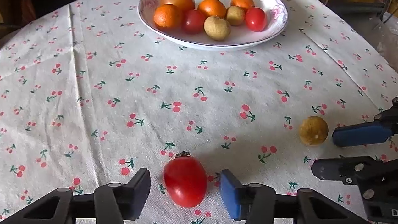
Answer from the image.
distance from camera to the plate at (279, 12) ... 25.0 centimeters
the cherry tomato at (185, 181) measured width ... 2.7 centimeters
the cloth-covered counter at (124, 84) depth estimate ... 22.6 centimeters
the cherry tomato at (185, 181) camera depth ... 13.6 centimeters
